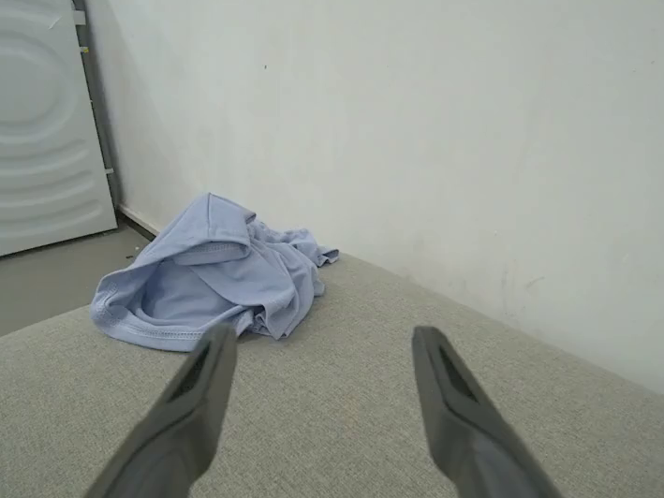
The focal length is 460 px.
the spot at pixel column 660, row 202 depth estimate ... 0.44 m.
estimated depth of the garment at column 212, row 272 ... 0.44 m.
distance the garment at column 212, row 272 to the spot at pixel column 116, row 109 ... 1.32 m.
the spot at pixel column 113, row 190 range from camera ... 1.69 m.
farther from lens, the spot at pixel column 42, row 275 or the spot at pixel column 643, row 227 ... The spot at pixel column 42, row 275.
